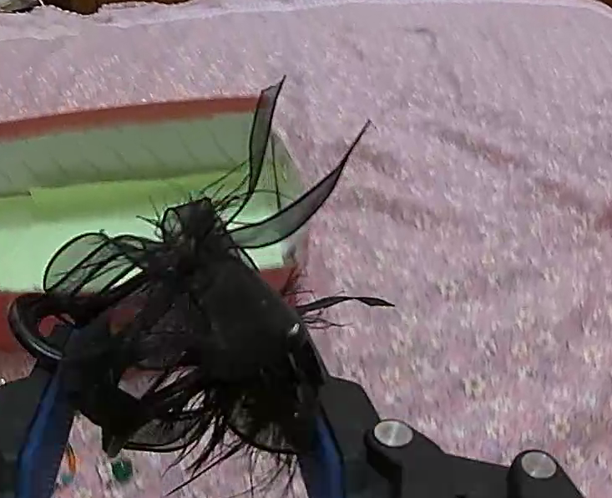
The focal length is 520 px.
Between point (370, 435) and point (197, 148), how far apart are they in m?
0.315

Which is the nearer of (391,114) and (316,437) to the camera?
(316,437)

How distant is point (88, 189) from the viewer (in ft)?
1.194

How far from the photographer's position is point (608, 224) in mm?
325

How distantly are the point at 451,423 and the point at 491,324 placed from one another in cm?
6.4

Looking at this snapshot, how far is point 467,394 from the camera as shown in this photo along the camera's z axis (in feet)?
0.761

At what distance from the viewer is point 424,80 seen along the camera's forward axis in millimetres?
493

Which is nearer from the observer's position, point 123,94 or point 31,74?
point 123,94

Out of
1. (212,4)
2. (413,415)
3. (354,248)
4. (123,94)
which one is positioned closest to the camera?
(413,415)

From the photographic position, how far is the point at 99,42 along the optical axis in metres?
0.811

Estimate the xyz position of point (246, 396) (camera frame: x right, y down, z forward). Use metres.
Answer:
(-0.011, 0.030, 0.100)

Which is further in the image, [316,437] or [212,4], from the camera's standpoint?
[212,4]

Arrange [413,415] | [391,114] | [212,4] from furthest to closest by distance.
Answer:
[212,4] > [391,114] > [413,415]

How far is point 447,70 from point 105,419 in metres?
0.497

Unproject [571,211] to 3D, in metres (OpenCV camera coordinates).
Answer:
(0.195, -0.022, 0.336)

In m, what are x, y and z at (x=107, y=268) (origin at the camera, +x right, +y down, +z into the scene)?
(-0.045, 0.005, 0.112)

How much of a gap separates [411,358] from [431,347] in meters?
0.013

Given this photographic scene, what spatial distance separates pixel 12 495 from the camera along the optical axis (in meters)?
0.060

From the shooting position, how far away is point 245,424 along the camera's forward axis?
0.331 feet

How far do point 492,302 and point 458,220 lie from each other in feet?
0.249

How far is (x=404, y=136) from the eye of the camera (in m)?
0.426

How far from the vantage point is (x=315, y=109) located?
1.516 feet

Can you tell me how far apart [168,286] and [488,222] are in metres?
0.267
